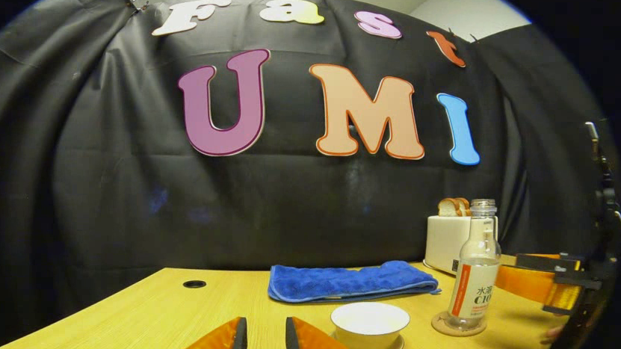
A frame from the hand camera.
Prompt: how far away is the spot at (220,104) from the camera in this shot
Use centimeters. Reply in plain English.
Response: 56.4cm or so.

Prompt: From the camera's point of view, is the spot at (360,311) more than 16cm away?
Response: yes

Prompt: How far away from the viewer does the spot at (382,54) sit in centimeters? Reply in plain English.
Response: Around 70.9cm.

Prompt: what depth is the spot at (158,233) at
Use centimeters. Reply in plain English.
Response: I'd estimate 51.9cm.

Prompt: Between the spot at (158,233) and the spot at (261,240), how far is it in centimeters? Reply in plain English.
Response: 28.3cm or so.

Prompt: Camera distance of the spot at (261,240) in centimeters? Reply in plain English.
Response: Maybe 57.7cm.

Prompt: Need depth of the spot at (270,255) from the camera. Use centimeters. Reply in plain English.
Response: About 57.8cm from the camera.

